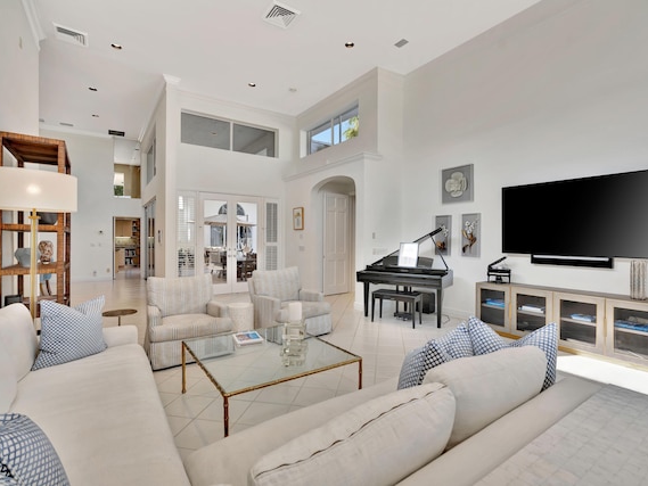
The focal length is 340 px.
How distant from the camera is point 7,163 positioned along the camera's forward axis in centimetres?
314

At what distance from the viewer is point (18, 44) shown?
11.5 feet

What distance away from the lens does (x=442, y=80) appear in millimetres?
5106

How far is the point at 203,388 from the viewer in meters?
2.65

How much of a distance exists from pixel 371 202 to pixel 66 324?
13.7 ft

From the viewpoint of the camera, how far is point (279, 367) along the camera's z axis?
2.21 m

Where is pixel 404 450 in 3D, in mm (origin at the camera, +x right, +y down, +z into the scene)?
(186, 475, 775)

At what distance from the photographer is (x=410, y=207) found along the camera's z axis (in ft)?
18.3

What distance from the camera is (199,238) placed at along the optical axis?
6701 millimetres

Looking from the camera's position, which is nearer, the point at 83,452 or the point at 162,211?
the point at 83,452

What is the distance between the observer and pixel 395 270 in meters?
4.89

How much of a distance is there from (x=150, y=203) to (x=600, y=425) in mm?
8517

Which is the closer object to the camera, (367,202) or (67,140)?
(367,202)

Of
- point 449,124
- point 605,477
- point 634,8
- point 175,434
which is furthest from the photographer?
point 449,124

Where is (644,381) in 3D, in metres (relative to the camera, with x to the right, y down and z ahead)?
(2.62, 1.14, 2.75)

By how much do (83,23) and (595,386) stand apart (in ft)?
19.8

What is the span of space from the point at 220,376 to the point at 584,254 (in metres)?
3.80

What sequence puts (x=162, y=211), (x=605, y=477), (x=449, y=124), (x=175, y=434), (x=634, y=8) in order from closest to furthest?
1. (x=605, y=477)
2. (x=175, y=434)
3. (x=634, y=8)
4. (x=449, y=124)
5. (x=162, y=211)

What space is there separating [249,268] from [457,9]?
5.68m

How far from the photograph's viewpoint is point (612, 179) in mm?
3378

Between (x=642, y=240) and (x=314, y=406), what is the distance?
11.8 feet

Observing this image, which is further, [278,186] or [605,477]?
[278,186]

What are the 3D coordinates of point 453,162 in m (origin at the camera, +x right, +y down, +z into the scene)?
(1.91, -1.19, 4.98)
